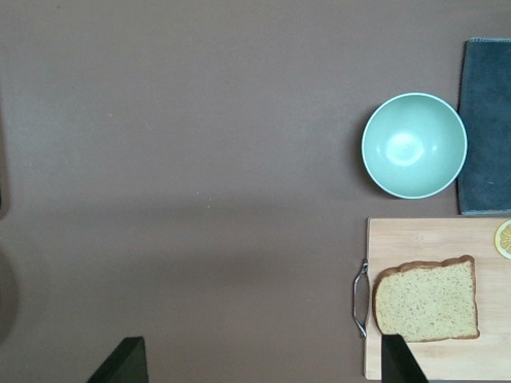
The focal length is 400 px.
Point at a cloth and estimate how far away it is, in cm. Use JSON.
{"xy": [507, 71], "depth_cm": 53.9}
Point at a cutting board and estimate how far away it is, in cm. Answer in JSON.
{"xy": [507, 282], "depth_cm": 56.0}
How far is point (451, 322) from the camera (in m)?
0.552
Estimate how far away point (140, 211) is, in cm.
56.6
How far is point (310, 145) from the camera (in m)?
0.555
